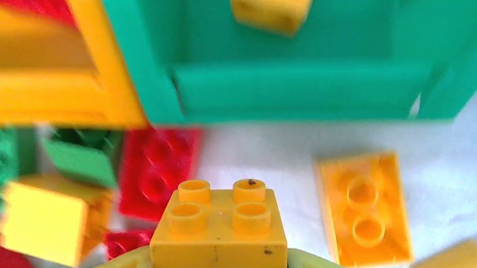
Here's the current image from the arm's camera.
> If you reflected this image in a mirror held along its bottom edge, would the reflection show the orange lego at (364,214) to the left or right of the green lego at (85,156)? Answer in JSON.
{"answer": "right"}
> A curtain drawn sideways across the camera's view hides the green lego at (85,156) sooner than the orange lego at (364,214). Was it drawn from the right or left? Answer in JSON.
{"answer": "left"}
